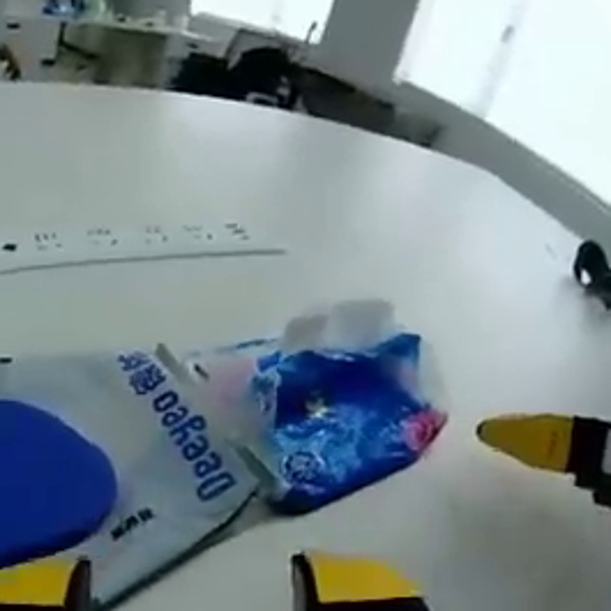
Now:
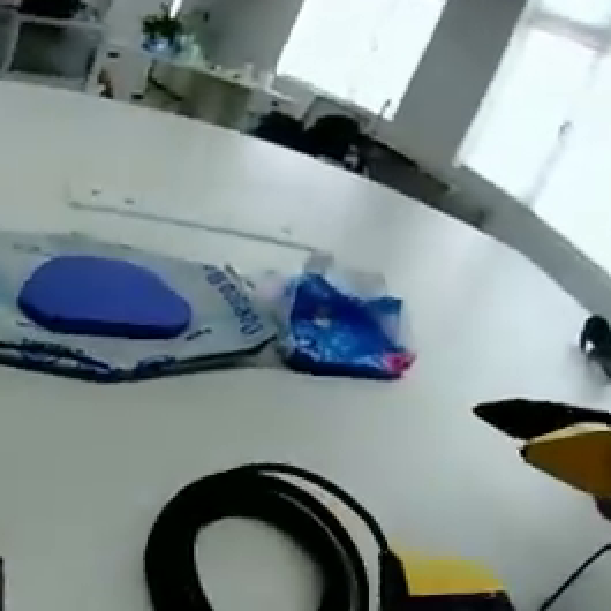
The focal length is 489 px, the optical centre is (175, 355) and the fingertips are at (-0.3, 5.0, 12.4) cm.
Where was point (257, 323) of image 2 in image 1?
[222, 473]
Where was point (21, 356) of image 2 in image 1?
out of view
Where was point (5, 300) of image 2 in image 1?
out of view
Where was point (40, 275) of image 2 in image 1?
out of view
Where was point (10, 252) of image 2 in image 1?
out of view
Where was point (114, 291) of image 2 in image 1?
out of view
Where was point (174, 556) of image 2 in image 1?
out of view
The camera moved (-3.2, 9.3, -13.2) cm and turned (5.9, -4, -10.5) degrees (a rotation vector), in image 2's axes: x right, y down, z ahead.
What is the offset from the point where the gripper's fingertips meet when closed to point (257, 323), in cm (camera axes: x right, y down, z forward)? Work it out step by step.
Match in image 1: (222, 473)
Lens distortion: small
Without the rotation = (222, 473) rotated by (-5.9, 4, 10.5) degrees = (231, 539)
Parallax in y = 539 − 323 = 216 px
Pixels from centre = 539 − 355 = 184 px
Depth = (focal length × move down − pixels from centre × move ahead) / parallax = (489 × 9.3 − 184 × (-13.2)) / 216 = (4547.7 − (-2428.8)) / 216 = 6976.5 / 216 = 32.3 cm
Right of the camera = (x − centre x) × depth / focal length = (257 − 175) × 32.3 / 489 = 5.4 cm
Down from the camera = (y − centre y) × depth / focal length = (323 − 355) × 32.3 / 489 = -2.1 cm
Offset = (right, down, depth) − fingertips = (5.4, -2.1, 32.3) − (-0.3, 5.0, 12.4) = (5.7, -7.1, 19.9) cm
Would closing now pinch that exact spot? no
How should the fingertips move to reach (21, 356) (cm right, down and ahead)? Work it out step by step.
Match in image 1: out of view, so can't triangulate
Depth by eye ≈ 24.5 cm
Right of the camera ≈ -8.0 cm
Down from the camera ≈ 0.1 cm
Offset = (right, down, depth) − fingertips = (-8.0, 0.1, 24.5) − (-0.3, 5.0, 12.4) = (-7.7, -4.9, 12.1) cm
Would closing now pinch that exact spot? no
